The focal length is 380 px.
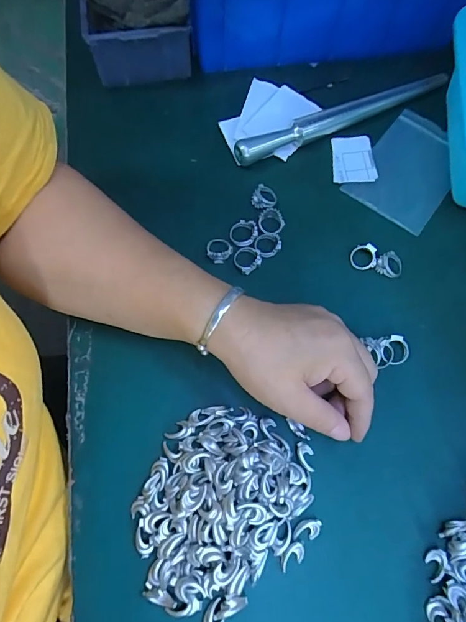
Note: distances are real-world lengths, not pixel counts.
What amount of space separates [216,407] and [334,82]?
1.111 feet

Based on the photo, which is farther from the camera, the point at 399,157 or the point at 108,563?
the point at 399,157

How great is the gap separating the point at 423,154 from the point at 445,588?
1.131 feet

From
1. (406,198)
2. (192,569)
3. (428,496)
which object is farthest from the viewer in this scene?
(406,198)

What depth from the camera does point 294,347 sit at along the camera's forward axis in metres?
0.226

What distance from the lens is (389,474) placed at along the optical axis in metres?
0.265

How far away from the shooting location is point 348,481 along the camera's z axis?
0.862 ft

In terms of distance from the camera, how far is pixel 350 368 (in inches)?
9.06

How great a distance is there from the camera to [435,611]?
0.232 metres

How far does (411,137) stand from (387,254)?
0.139 m

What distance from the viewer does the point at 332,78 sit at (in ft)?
1.269

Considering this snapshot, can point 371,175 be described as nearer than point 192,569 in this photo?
No

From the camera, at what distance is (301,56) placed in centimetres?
39.6

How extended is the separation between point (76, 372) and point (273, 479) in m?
0.161

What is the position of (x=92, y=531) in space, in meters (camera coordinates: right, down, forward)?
(-0.090, 0.141, 0.245)

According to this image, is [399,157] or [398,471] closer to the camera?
[398,471]

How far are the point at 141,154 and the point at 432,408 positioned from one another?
0.346 m

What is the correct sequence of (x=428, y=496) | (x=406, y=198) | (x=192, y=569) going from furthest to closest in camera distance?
1. (x=406, y=198)
2. (x=428, y=496)
3. (x=192, y=569)

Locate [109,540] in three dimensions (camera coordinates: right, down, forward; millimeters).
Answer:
(-79, 147, 244)

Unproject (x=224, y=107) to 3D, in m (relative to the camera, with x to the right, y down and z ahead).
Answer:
(-0.008, -0.196, 0.371)

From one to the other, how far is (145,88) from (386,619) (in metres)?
0.488

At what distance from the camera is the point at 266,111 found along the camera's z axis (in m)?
0.361

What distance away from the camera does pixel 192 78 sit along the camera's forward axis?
400 mm
